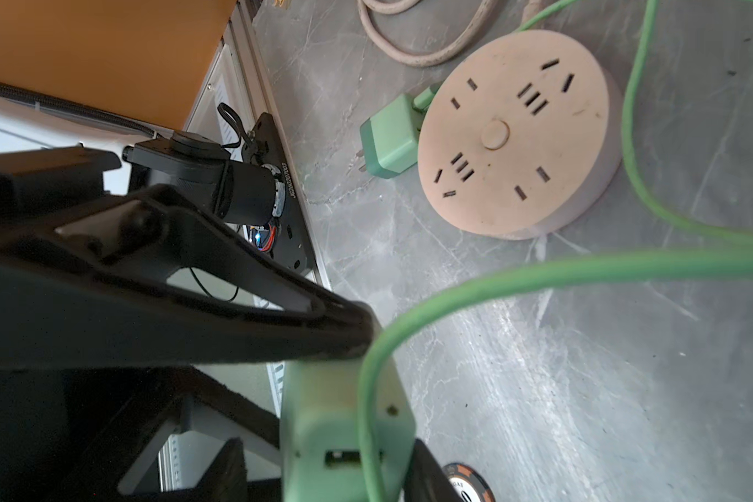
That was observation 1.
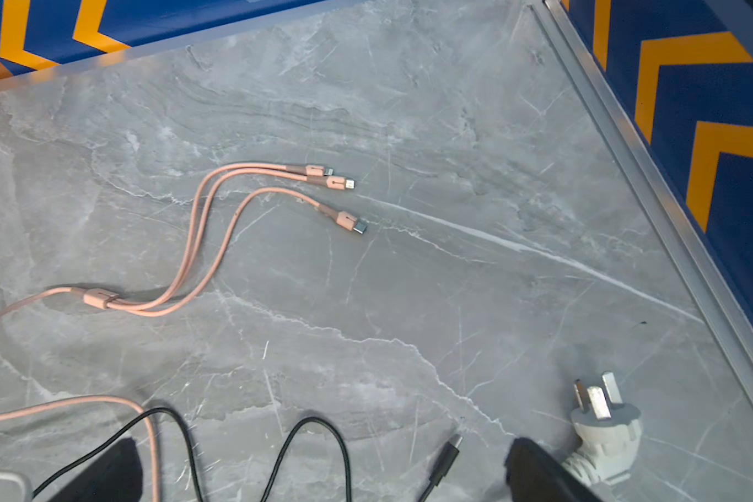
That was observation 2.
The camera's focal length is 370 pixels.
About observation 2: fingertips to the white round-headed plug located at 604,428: 17.9 centimetres.
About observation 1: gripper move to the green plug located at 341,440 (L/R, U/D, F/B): 0.3 centimetres to the right; 2.3 centimetres up; 1.2 centimetres back.
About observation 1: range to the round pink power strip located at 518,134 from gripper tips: 17.1 centimetres.
